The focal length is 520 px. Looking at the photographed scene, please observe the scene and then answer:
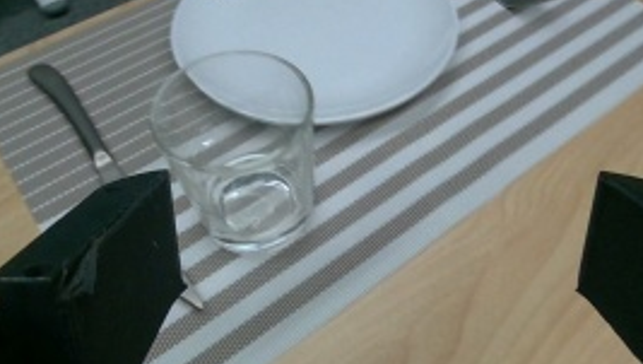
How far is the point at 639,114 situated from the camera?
33.6 centimetres

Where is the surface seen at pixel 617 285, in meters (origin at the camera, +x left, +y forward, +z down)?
(-0.053, 0.089, 0.018)

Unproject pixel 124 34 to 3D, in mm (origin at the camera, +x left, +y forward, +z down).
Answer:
(145, 402, -108)

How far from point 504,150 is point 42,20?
62.34 inches

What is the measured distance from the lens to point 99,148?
0.332 metres

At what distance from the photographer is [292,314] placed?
266 millimetres

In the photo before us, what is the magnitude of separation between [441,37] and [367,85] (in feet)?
0.215

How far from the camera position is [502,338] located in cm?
25.3

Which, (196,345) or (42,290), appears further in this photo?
(196,345)

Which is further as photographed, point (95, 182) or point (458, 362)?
point (95, 182)

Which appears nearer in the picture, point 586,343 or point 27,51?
point 586,343

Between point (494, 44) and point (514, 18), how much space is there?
0.037 meters

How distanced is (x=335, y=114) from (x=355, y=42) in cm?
8.0

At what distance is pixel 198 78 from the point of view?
25.2cm

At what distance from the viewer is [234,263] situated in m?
0.285

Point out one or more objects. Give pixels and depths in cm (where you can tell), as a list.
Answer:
- plate [321,13]: 39.9 cm
- glass [237,148]

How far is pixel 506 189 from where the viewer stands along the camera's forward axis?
306 mm

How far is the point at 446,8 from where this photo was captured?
38.1cm
